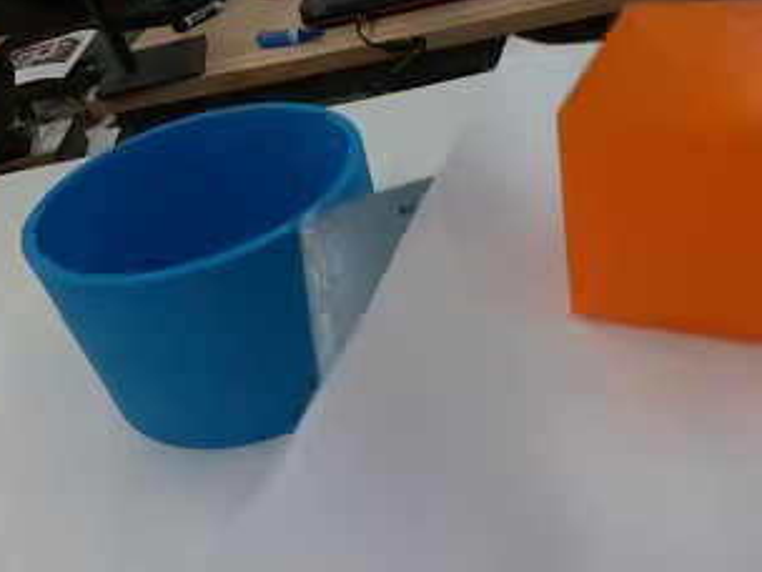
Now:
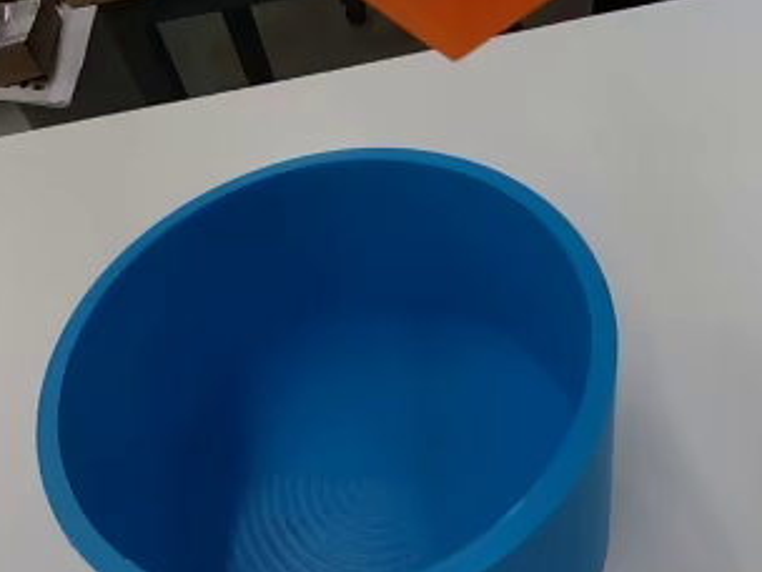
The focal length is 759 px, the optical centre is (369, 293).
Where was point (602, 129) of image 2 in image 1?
[449, 140]
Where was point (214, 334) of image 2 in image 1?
[148, 234]
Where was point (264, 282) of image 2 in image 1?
[185, 201]
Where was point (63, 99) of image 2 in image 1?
hidden
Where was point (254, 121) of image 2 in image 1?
hidden
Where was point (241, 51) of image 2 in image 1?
hidden
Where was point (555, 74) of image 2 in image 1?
[425, 112]
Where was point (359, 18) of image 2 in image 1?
hidden
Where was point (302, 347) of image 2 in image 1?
[213, 257]
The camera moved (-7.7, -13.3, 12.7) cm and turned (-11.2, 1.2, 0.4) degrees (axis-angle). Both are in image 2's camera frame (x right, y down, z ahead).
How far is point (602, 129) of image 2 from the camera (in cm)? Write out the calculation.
Match in image 1: (449, 140)
Lens distortion: small
Without the rotation = (449, 140) rotated by (11.2, -1.2, -0.4) degrees = (436, -23)
Parallax in x = 436 − 602 = -166 px
Pixels from centre = 436 − 369 = 67 px
Depth = (focal length × move right − pixels from centre × move ahead) / parallax = (759 × (-7.7) − 67 × 12.7) / (-166) = (-5844.3 − 850.9) / (-166) = -6695.2 / (-166) = 40.3 cm
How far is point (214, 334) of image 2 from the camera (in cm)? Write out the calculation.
Match in image 1: (148, 234)
Lens distortion: small
Without the rotation = (148, 234) rotated by (11.2, -1.2, -0.4) degrees = (121, 81)
Parallax in y = 81 − 334 = -253 px
Pixels from centre = 81 − 293 = -212 px
Depth = (focal length × move down − pixels from centre × move ahead) / parallax = (759 × (-13.3) − (-212) × 12.7) / (-253) = (-10094.7 − (-2692.4)) / (-253) = -7402.3 / (-253) = 29.3 cm
